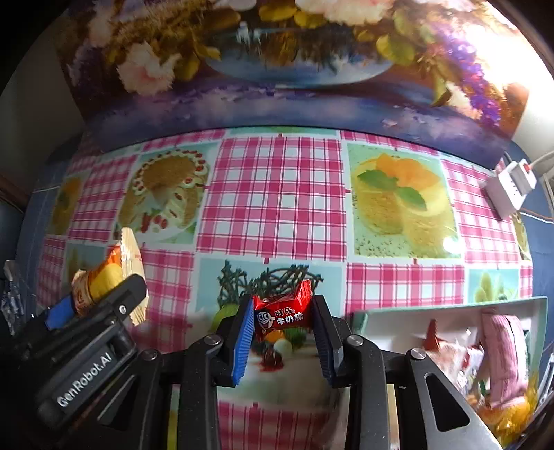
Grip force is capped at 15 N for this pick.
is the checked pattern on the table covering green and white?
No, it's pink and white
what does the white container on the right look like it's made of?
Probably plastic
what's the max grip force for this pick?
15 N
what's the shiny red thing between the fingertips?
It looks like a small wrapped candy in a shiny red wrapper.
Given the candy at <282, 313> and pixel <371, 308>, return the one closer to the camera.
The candy at <282, 313>.
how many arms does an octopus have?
An octopus has eight arms.
